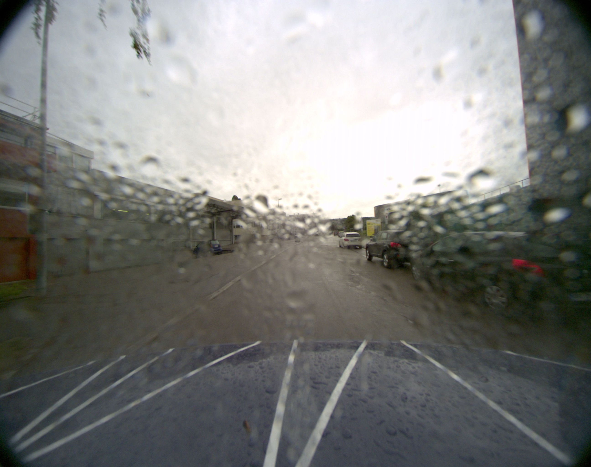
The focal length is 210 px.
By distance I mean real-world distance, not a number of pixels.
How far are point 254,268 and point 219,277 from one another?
2.37 metres

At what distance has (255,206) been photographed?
49.0 m

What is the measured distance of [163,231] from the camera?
21658mm

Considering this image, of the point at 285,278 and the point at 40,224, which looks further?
the point at 40,224

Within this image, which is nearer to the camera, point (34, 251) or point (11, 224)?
point (11, 224)

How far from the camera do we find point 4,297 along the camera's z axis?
15.1 feet

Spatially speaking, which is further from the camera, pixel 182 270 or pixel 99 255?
pixel 99 255

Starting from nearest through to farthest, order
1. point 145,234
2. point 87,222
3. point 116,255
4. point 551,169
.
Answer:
point 551,169
point 87,222
point 116,255
point 145,234

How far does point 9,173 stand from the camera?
11700mm

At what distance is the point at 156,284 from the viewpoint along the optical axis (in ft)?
23.6

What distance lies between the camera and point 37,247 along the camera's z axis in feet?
41.2

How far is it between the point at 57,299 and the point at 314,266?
8605 mm

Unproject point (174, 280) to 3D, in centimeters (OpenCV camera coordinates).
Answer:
(-466, 168, 790)

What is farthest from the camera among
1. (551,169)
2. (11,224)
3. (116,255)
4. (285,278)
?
(116,255)

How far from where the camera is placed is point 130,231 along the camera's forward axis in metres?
18.5

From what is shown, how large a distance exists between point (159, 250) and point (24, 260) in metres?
9.51

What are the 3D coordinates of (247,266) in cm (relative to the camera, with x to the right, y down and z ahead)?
(-258, 158, 1083)

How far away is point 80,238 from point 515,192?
3016 centimetres

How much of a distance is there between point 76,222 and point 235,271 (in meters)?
14.5

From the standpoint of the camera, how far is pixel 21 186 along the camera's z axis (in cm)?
1214

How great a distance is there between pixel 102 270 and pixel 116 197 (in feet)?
20.0

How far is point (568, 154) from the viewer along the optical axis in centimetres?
849

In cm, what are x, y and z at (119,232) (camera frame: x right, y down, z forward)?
(-1502, -25, 1761)
